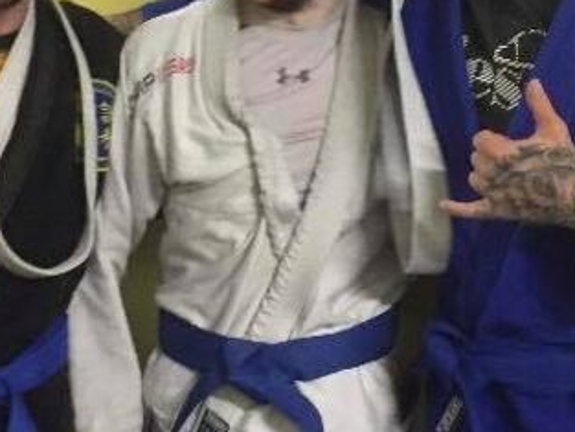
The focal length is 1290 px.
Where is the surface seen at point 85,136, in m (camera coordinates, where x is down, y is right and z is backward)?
(-0.11, -0.27, -1.74)

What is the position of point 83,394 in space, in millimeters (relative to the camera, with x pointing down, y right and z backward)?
(249, -286, -1823)

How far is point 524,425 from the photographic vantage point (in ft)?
5.45

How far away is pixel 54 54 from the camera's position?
175 cm

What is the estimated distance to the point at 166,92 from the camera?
179 cm

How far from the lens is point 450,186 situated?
172 centimetres

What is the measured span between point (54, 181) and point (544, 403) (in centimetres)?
71

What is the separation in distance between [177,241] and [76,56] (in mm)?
298

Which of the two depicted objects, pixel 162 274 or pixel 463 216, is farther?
pixel 162 274

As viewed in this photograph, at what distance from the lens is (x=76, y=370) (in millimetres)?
1832

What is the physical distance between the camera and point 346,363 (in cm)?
178

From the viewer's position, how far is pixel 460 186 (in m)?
1.71

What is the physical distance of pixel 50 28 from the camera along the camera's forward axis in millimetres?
1769

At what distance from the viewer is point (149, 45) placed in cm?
182

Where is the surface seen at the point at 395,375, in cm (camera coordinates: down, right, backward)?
(23, 15, -185)

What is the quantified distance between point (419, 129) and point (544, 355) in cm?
33

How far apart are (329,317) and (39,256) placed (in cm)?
40

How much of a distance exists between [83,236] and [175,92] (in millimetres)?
234

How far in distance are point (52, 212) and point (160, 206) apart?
0.19 m

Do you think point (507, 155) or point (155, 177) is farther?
point (155, 177)
